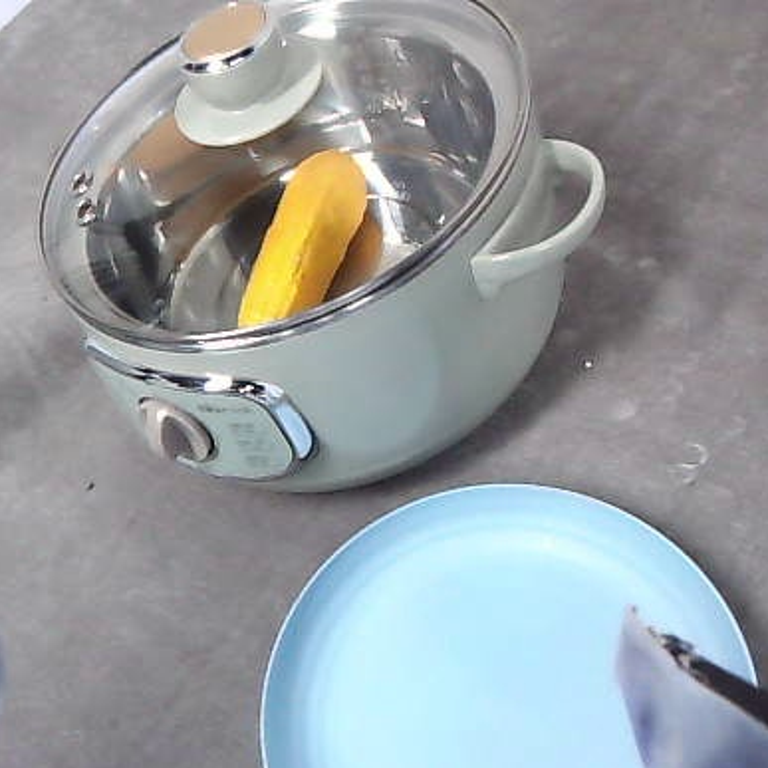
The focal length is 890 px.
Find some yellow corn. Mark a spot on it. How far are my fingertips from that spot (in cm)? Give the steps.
Where the fingertips would meet: pixel (316, 646), depth ≈ 13.4 cm
Yellow corn: pixel (316, 219), depth ≈ 46.2 cm
Forward = object depth − fingertip depth = 46.2 − 13.4 = 32.8 cm
Right of the fingertips ≈ -0.1 cm
Down from the fingertips ≈ -15.7 cm
Total distance = √(forward² + right² + down²) = √(32.8² + (-0.1)² + (-15.7)²) = 36.4 cm
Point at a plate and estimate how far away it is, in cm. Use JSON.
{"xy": [453, 763], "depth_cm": 37.5}
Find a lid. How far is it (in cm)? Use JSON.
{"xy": [153, 217], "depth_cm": 48.6}
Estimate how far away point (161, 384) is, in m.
0.391
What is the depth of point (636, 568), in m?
0.387
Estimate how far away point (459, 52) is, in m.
0.428
